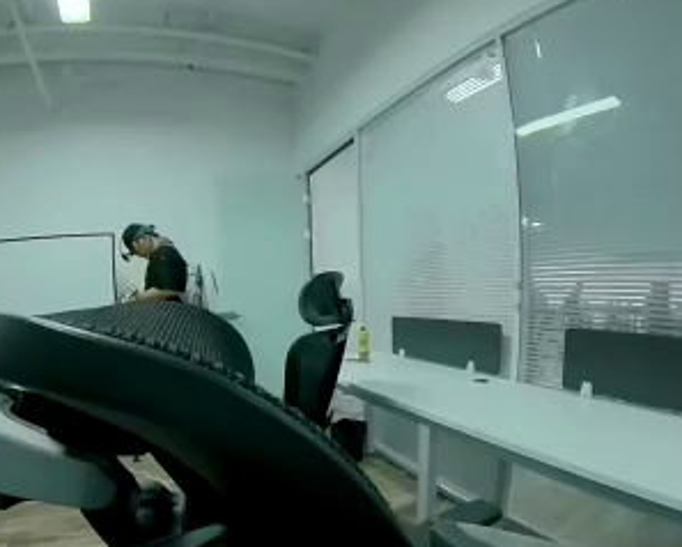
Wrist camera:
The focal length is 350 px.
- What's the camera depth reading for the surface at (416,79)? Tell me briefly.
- It's 1.97 m away.
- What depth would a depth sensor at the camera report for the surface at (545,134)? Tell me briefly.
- 1.34 m from the camera.
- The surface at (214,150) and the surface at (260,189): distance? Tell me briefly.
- Roughly 0.57 m.
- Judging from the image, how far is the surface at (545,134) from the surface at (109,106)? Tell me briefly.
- Roughly 3.45 m.
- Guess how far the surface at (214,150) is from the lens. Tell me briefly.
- 3.22 m or so.
